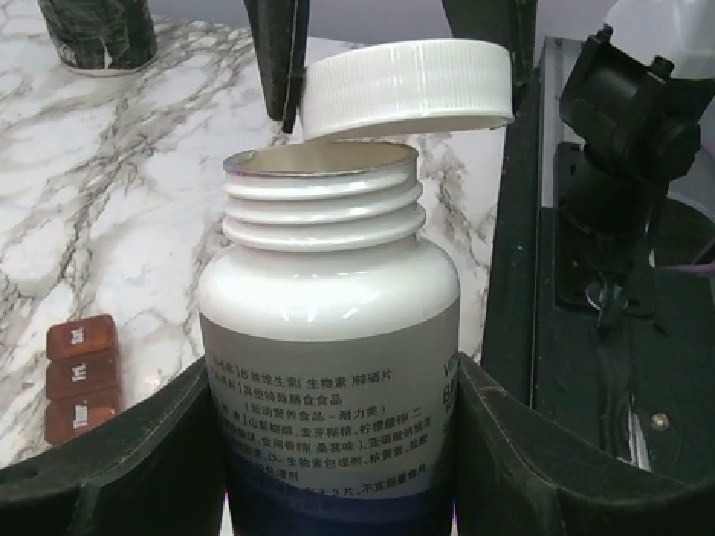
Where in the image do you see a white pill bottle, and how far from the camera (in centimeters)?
(329, 377), 9.5 centimeters

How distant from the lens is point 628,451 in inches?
13.73

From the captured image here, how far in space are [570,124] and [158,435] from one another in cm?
39.6

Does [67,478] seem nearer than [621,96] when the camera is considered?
Yes

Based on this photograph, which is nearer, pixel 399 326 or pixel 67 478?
pixel 67 478

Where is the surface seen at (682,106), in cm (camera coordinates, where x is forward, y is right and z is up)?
(37.2, 20.3, 10.1)

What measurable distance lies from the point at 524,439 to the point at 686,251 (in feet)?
1.48

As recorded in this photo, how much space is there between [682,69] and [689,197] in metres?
0.20

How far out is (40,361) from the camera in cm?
38.2

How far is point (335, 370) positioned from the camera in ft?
0.31

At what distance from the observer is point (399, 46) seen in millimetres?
92

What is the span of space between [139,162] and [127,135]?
4.6cm

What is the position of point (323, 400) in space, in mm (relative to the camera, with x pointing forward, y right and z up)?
(97, -6, -22)

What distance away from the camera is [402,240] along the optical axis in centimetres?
10.1

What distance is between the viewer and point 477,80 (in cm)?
9.6

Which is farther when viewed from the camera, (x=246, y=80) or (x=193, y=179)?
(x=246, y=80)

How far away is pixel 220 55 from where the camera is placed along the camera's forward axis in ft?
2.16

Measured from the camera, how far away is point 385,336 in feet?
0.31
